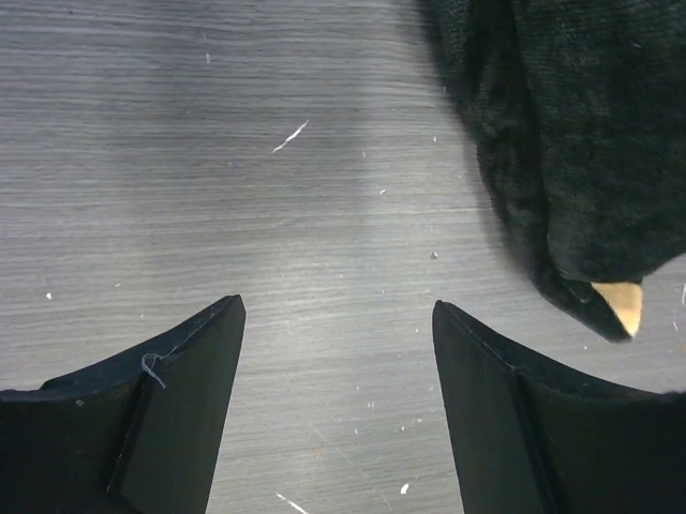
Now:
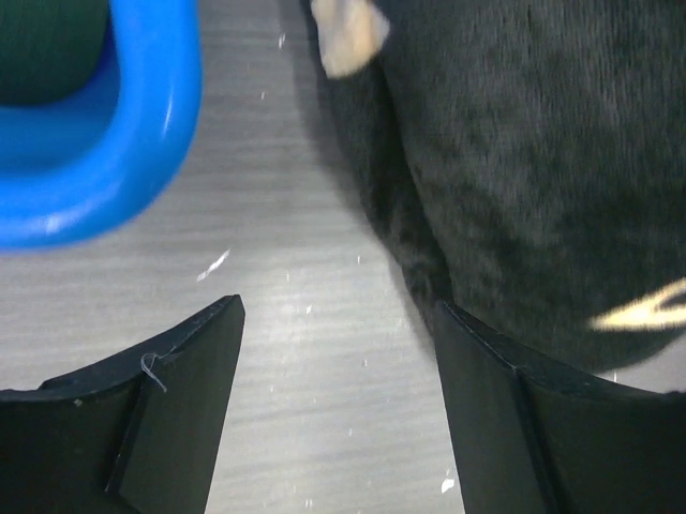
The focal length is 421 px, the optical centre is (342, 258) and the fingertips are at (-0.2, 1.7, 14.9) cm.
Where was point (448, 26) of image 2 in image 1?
out of view
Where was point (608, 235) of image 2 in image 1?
out of view
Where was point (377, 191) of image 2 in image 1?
[472, 38]
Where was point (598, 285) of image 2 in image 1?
out of view
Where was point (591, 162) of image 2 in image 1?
out of view
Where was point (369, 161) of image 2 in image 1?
[465, 1]
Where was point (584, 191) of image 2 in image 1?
out of view
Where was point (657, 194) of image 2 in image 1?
out of view
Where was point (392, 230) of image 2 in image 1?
[481, 89]
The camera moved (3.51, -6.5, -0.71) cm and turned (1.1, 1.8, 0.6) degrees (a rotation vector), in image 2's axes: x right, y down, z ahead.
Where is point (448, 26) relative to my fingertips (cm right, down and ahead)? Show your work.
In image 1: out of view, so can't triangulate
Depth by eye ≈ 13.7 cm
Right of the camera ≈ 3.5 cm
Down from the camera ≈ -7.7 cm
From the fingertips = (right, down, depth) − fingertips = (3.5, -7.7, 13.7) − (-0.2, 1.7, 14.9) = (3.7, -9.4, -1.2) cm
Between the fingers? no
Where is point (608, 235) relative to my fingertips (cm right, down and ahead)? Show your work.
In image 1: out of view, so can't triangulate
Depth by eye ≈ 14.5 cm
Right of the camera = (x − centre x) × depth / focal length = (608 − 342) × 14.5 / 421 = 9.2 cm
Down from the camera = (y − centre y) × depth / focal length = (235 − 258) × 14.5 / 421 = -0.8 cm
From the fingertips = (right, down, depth) − fingertips = (9.2, -0.8, 14.5) − (-0.2, 1.7, 14.9) = (9.4, -2.5, -0.4) cm
Between the fingers? no
